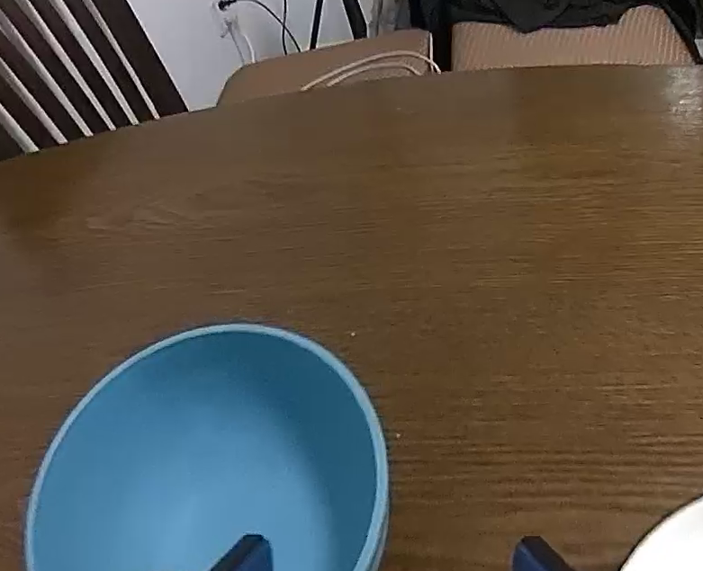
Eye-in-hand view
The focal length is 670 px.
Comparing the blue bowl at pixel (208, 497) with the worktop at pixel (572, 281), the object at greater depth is the worktop.
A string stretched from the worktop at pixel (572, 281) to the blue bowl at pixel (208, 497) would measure 209mm.
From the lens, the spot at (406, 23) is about 1166mm away.
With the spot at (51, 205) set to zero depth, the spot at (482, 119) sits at -82mm.
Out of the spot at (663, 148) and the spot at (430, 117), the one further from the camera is the spot at (430, 117).
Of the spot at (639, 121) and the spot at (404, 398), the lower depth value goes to the spot at (404, 398).
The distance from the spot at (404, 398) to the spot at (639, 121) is 251mm.
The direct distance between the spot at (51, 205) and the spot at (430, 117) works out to 316mm.
